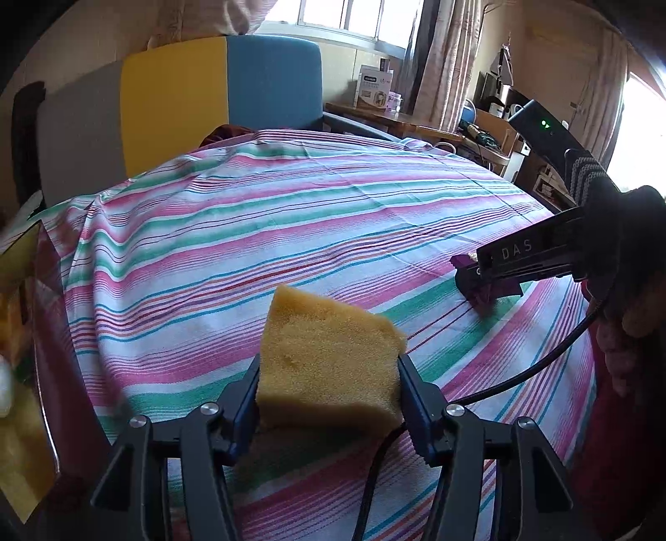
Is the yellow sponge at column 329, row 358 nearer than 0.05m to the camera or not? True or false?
False
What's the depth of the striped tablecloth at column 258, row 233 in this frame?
The depth is 0.21m.
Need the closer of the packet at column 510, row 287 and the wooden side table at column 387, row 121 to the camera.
Looks like the packet.
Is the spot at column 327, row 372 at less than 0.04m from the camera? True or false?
False
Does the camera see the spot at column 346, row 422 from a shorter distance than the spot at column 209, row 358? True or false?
True
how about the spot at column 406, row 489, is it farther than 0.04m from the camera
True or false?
True
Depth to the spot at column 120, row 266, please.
It's about 0.17m away.
